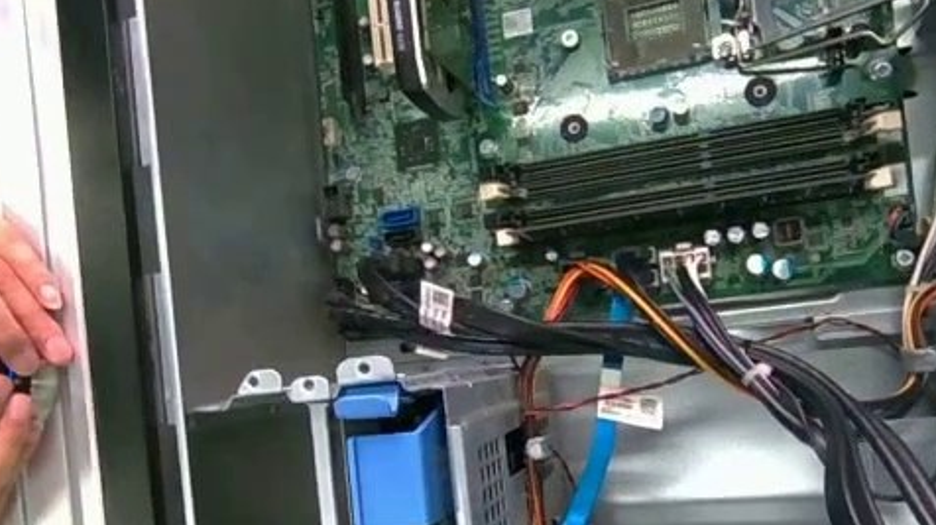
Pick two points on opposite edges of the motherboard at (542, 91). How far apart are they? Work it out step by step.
Real size ~ 25.1 cm
Endpoints: (321, 91), (909, 91)
Size in the image = 909 - 321 = 588 px
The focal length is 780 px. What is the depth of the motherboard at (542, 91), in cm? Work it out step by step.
Depth = focal length * real size / size in the image = 780 * 25.1 / 588 = 33.3 cm
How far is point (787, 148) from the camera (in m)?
0.30
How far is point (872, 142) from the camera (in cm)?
28.7
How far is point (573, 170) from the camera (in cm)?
33.0
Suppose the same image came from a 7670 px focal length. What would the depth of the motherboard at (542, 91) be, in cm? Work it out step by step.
Depth = focal length * real size / size in the image = 7670 * 25.1 / 588 = 327.4 cm
